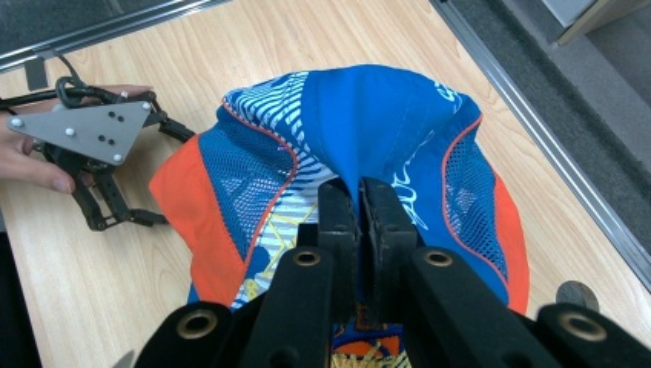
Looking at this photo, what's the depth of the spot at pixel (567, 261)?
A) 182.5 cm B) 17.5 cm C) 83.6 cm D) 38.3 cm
D
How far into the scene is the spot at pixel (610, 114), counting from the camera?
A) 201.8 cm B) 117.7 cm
B
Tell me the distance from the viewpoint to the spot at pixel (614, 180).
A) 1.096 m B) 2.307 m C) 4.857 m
A
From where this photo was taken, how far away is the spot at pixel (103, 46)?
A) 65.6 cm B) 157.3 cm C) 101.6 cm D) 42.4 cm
D
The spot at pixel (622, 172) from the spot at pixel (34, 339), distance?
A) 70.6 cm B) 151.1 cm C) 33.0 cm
B
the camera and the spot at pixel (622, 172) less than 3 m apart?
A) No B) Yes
B
